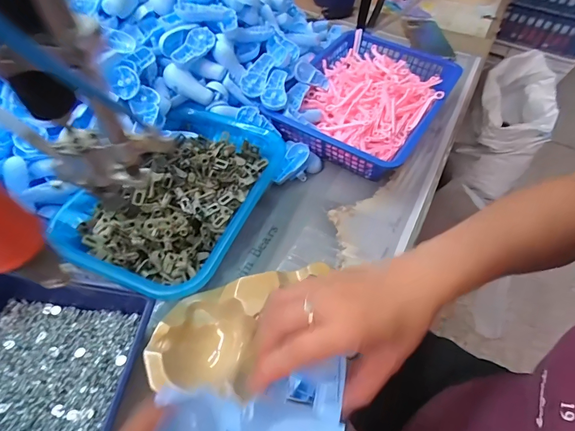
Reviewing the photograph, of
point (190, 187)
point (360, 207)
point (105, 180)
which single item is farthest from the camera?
point (360, 207)

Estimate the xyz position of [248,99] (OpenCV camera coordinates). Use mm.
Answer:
(-55, -164, 497)

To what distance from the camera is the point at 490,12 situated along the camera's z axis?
81.4 centimetres

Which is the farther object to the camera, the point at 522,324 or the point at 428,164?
the point at 522,324

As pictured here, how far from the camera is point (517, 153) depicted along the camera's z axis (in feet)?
3.796

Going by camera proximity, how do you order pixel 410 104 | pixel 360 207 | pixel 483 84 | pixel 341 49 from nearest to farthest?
1. pixel 360 207
2. pixel 410 104
3. pixel 341 49
4. pixel 483 84

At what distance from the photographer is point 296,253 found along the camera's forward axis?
42.4cm

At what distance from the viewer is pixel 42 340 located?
1.072 ft

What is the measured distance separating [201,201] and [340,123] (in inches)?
9.94

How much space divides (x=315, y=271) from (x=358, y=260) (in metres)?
0.093

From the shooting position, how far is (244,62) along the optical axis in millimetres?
514

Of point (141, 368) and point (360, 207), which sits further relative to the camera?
point (360, 207)

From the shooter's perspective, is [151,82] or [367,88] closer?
[151,82]

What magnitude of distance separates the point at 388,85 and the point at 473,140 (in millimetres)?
755

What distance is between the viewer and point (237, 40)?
0.509 m

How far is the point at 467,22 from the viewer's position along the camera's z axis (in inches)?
32.91

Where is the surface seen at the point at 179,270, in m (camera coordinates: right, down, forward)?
(-0.113, 0.058, 0.369)

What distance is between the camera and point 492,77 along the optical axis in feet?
3.420

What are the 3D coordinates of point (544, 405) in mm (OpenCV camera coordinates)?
(152, 113, 210)

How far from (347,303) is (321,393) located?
8.2cm

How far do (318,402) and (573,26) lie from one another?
1558mm

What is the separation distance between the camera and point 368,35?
0.638m

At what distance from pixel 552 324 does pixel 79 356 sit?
1.262m
